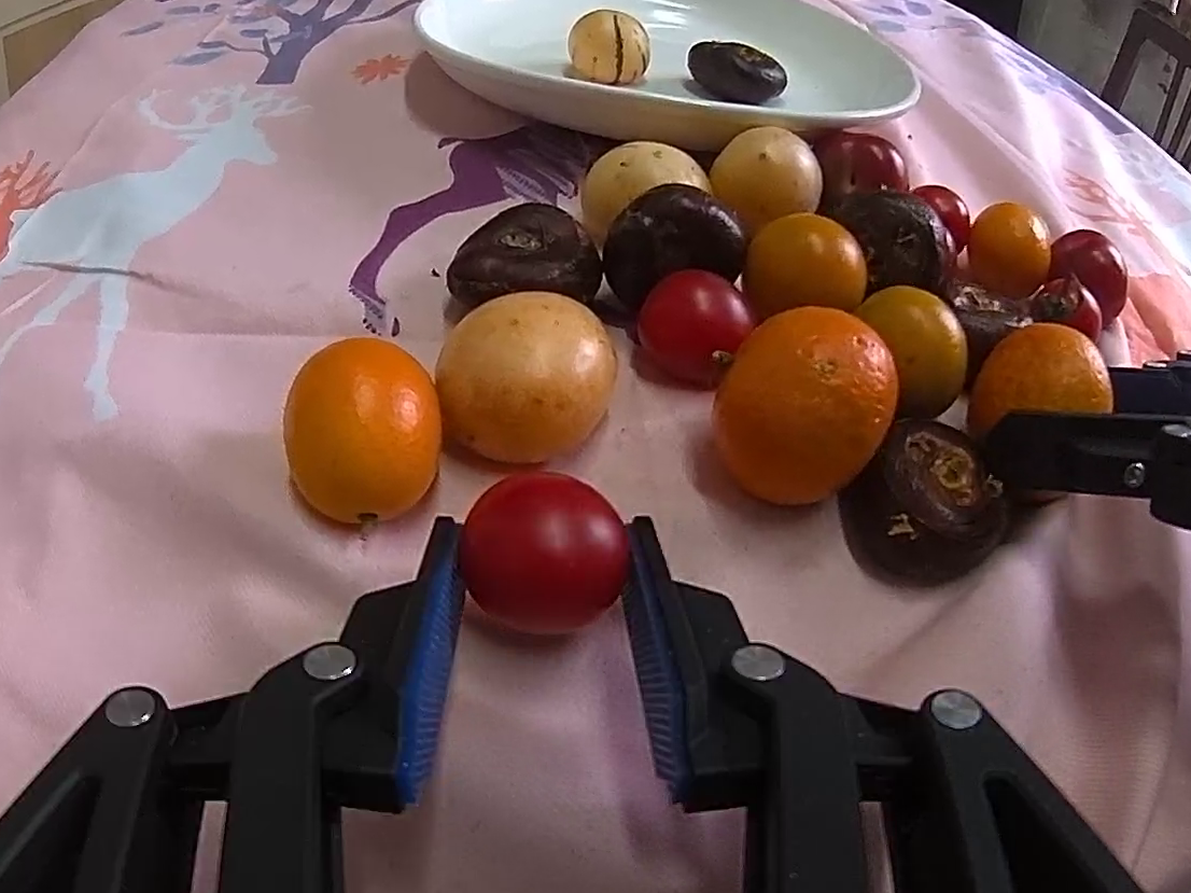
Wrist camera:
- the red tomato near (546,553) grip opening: 3 cm
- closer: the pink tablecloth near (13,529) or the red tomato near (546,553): The red tomato
